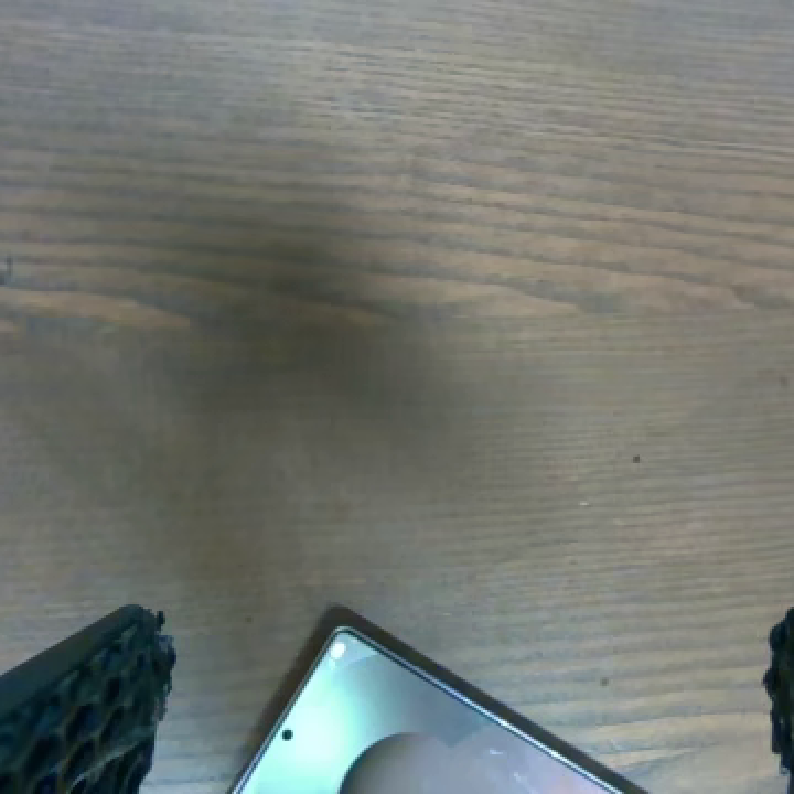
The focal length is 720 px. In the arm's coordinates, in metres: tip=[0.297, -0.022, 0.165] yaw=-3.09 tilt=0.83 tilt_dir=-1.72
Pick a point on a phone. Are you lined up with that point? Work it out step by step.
Phone: pixel (391, 728)
Going straight down, the gripper lands at: (367, 655)
Offset right in the image ≈ 0.010 m
Offset up in the image ≈ -0.024 m
Image right, in the arm's axes = (cos(yaw), sin(yaw)) = (cos(-3.09), sin(-3.09)) = (-0.999, -0.052)
Image up, in the arm's axes = (-sin(yaw), cos(yaw)) = (0.052, -0.999)
Move = offset right × image right + offset up × image up = 0.010 × (-0.999, -0.052) + (-0.024) × (0.052, -0.999) = (-0.011, 0.023) m
Target = tip + move = (0.297, -0.022) + (-0.011, 0.023) = (0.286, 0.001) m
Distance to move = √((-0.011)² + 0.023²) = 0.025 m
Lined up (within 0.02 m)? 0.025 ≥ 0.02, so no
